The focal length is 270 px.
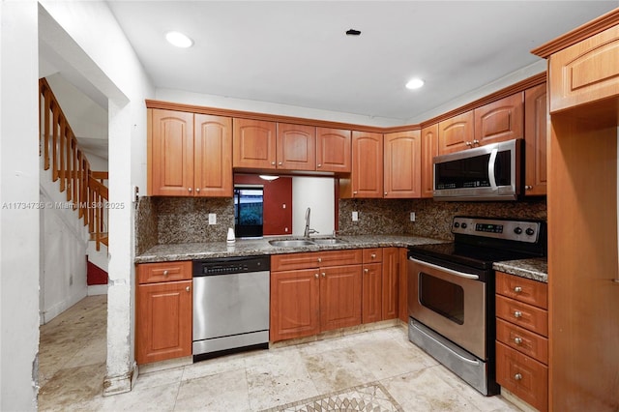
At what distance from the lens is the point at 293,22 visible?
1.68 m

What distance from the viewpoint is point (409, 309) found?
98.9 inches

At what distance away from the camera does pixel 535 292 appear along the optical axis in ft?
5.09

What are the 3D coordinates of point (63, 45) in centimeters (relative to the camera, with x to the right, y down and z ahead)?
(-112, -73, 123)

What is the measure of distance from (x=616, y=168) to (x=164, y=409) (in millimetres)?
3167

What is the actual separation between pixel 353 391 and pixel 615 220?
78.0 inches

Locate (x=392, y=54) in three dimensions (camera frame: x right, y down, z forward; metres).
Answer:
(0.62, -1.14, 2.03)

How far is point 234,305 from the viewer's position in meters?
2.23

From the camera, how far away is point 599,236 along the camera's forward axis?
1600 millimetres

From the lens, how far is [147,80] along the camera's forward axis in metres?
2.31

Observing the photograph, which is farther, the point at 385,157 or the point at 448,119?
the point at 385,157

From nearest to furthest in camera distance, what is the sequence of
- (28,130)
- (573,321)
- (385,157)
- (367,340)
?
(28,130), (573,321), (367,340), (385,157)

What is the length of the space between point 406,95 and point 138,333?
319cm

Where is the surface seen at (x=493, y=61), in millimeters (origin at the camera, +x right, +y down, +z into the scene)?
(1444, -1133, 2115)

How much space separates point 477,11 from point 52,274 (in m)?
4.53

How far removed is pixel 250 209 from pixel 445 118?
7.10 feet

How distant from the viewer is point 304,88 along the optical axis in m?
2.62

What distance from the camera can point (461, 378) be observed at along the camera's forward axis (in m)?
1.95

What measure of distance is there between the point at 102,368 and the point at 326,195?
99.7 inches

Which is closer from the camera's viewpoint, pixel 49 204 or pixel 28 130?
pixel 28 130

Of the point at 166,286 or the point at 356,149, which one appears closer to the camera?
the point at 166,286

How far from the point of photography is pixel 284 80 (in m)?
2.46

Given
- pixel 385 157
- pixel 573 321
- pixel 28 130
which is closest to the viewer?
pixel 28 130
